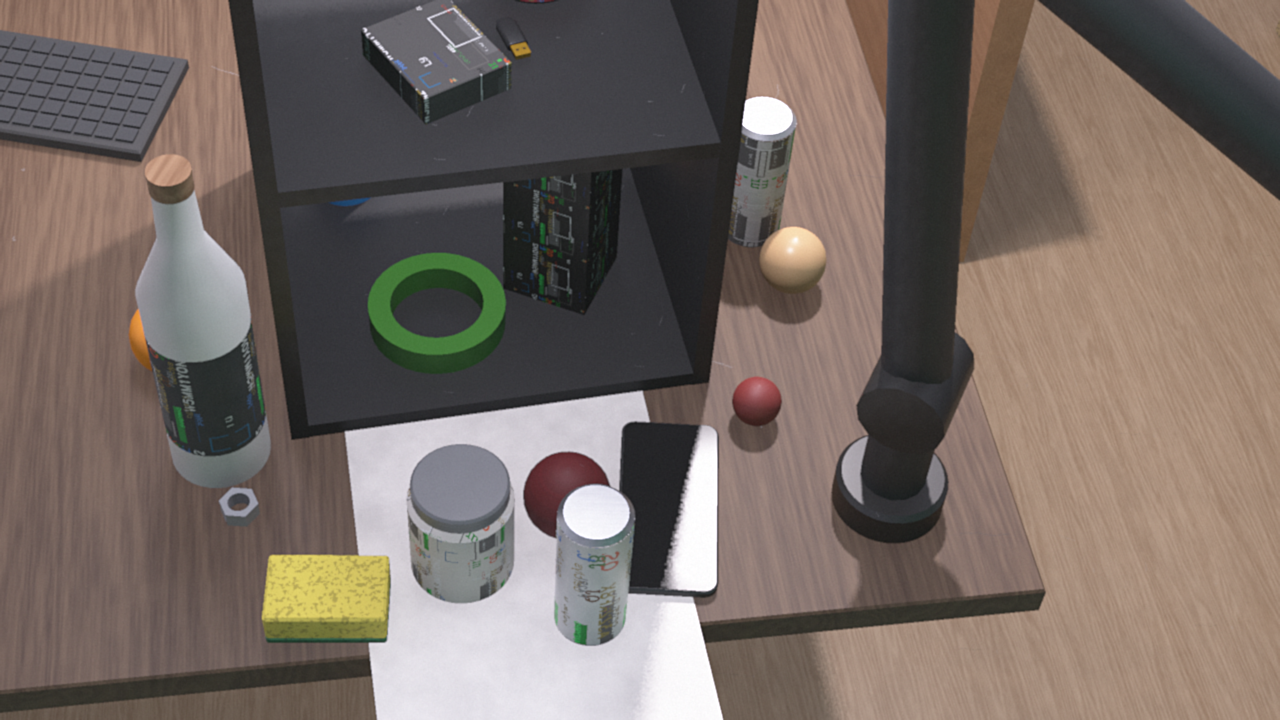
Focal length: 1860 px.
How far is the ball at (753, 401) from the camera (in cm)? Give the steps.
Actual span ≈ 3.9 cm
Edge pixels: (732, 401), (781, 401)
Span in pixels = 781 − 732 = 49 px
Distance = focal length × actual span / span in pixels = 1860 × 3.9 / 49 = 148.0 cm
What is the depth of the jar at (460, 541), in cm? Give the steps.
Actual span ≈ 12.0 cm
Edge pixels: (460, 444), (460, 603)
Span in pixels = 603 − 444 = 159 px
Distance = focal length × actual span / span in pixels = 1860 × 12.0 / 159 = 140.4 cm
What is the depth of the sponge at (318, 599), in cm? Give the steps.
Actual span ≈ 8.9 cm
Edge pixels: (264, 599), (389, 599)
Span in pixels = 389 − 264 = 125 px
Distance = focal length × actual span / span in pixels = 1860 × 8.9 / 125 = 132.4 cm
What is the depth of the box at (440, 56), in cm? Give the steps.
Actual span ≈ 7.9 cm
Edge pixels: (385, 80), (486, 37)
Span in pixels = √((486 − 385)² + (80 − 37)²) = 110 px
Distance = focal length × actual span / span in pixels = 1860 × 7.9 / 110 = 133.6 cm
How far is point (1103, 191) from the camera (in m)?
2.718
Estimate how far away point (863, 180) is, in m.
1.691
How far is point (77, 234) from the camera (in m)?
1.595
